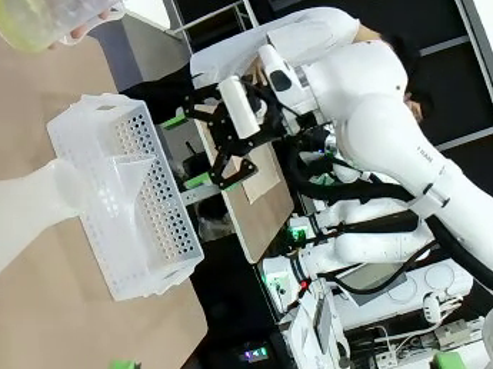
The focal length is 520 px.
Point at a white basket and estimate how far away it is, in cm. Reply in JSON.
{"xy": [136, 220], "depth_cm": 83.1}
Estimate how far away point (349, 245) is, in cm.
189.9
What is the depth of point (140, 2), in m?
1.21
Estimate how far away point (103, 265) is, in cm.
67.8
